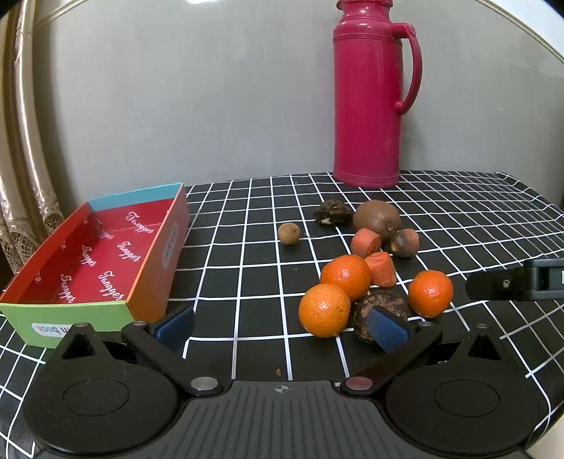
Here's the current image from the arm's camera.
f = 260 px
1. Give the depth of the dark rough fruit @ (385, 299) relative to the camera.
The depth is 18.3 centimeters.
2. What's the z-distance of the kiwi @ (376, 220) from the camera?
It's about 27.7 centimeters away.
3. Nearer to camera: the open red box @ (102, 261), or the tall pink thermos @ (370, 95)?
Pretty sure it's the open red box.
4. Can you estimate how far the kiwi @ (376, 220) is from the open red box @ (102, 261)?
Approximately 34.0 centimeters.
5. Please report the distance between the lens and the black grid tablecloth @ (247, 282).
About 25.2 centimeters.
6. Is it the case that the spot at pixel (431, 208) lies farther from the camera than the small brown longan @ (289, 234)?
Yes
